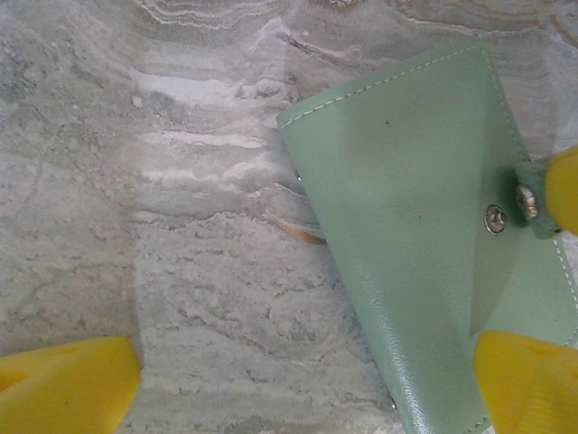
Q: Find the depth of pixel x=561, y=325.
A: Close to 10.9 centimeters.
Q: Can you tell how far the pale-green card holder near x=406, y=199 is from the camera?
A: It's about 9.4 centimeters away.
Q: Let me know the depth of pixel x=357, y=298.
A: The camera is 9.5 centimeters from pixel x=357, y=298.
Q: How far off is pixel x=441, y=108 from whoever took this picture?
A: 9.8 centimeters.
